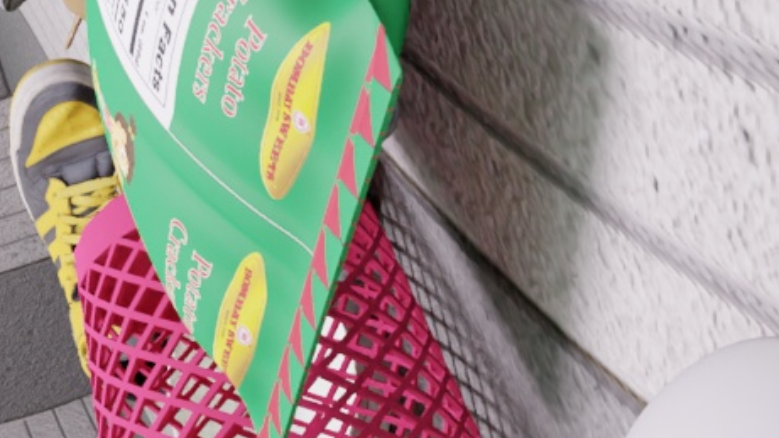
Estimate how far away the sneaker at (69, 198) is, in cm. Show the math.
Edges: (23, 76), (91, 376)
Real size parallel to the image plane ~ 20.2 cm
Size in pixels = sqrt((91 - 23)**2 + (376 - 76)**2) = 308 px
Focal length ~ 1550 px
Distance from the camera = focal length * real size / size in pixels = 1550 * 20.2 / 308 = 101.7 cm
